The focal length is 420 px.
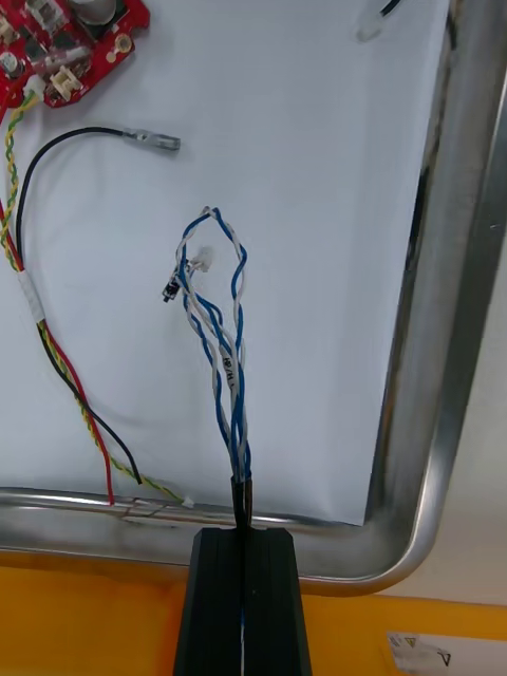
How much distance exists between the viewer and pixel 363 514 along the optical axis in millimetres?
211

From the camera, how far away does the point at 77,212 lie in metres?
0.177

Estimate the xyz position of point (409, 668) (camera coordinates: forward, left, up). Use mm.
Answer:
(188, -75, -151)

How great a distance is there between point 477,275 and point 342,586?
0.149m

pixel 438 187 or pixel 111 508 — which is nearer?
pixel 438 187

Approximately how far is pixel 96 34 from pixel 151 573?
0.753 feet

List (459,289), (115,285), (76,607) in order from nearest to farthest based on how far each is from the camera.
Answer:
(459,289), (115,285), (76,607)

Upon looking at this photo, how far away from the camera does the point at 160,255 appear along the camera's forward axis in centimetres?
18.1

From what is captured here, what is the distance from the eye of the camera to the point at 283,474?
0.209 metres

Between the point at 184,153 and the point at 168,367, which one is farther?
the point at 168,367

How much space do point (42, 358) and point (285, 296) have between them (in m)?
0.118

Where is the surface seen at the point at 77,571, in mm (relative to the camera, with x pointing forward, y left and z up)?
(206, 83, -117)

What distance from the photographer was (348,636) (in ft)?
0.667

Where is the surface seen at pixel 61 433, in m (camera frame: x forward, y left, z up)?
(0.209, 0.092, -0.048)

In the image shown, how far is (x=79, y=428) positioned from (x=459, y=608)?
0.227 m

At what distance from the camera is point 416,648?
7.84 inches

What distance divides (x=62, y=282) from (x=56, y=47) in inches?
3.54

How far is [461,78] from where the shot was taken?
0.148 meters

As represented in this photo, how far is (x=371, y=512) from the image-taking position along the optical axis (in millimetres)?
206

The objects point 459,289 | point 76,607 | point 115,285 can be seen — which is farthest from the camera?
point 76,607

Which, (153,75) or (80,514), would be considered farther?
(80,514)

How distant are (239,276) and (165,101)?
0.075 m

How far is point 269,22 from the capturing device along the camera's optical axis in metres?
0.154
